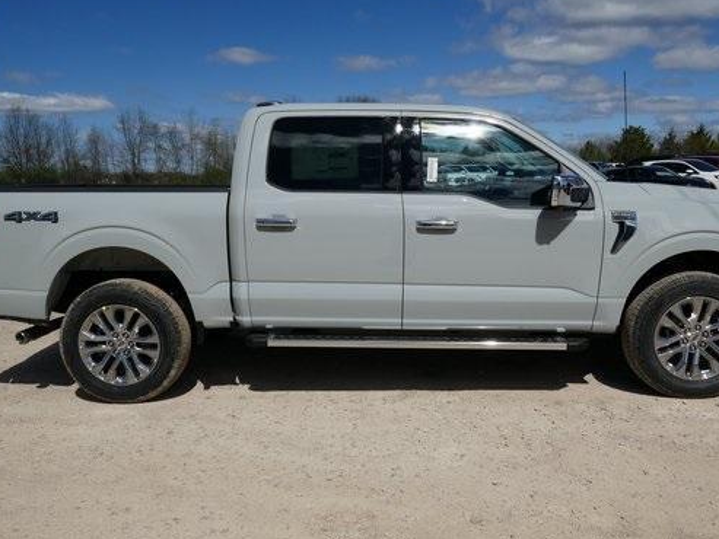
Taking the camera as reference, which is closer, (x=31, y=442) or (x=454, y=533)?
(x=454, y=533)

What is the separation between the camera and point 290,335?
4949 millimetres

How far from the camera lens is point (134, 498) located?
3.63m

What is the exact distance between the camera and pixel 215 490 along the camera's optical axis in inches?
146

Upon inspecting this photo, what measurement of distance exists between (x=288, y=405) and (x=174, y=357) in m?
0.86

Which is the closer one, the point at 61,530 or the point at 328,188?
the point at 61,530

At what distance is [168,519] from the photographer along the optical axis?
343cm

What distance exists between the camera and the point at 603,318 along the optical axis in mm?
4833

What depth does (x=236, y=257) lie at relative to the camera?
4850 millimetres

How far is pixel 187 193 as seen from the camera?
4.91 m

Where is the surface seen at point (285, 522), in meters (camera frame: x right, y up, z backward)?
(-0.36, -1.21, -3.38)

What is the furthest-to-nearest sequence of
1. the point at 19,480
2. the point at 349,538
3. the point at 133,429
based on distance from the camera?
the point at 133,429, the point at 19,480, the point at 349,538

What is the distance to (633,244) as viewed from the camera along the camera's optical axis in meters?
4.73

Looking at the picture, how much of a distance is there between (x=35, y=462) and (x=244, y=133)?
97.2 inches

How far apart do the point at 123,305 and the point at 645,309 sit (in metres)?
3.62

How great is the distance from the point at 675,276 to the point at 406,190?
6.44 feet

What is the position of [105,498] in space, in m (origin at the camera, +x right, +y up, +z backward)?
(-1.30, -1.17, -3.64)

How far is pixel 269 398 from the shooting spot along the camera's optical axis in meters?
5.05

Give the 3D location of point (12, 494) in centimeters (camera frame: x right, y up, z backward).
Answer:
(-180, -117, -371)

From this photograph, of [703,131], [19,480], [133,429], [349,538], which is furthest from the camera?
[703,131]

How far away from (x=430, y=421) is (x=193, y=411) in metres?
1.62

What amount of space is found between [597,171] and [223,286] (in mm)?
2767
